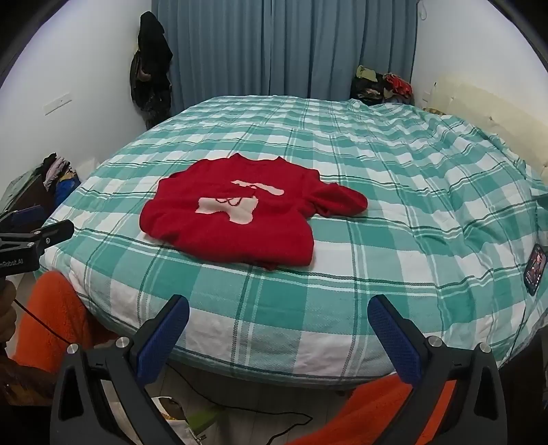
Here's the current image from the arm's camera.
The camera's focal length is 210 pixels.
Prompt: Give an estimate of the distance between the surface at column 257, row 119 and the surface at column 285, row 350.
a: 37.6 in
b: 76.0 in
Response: a: 37.6 in

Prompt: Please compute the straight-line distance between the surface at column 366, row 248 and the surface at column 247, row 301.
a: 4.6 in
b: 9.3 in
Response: b: 9.3 in

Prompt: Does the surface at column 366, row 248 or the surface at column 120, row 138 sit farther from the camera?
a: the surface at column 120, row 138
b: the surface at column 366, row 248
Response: a: the surface at column 120, row 138

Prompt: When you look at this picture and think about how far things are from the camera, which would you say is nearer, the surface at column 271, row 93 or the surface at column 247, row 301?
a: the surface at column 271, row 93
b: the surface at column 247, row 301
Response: b: the surface at column 247, row 301

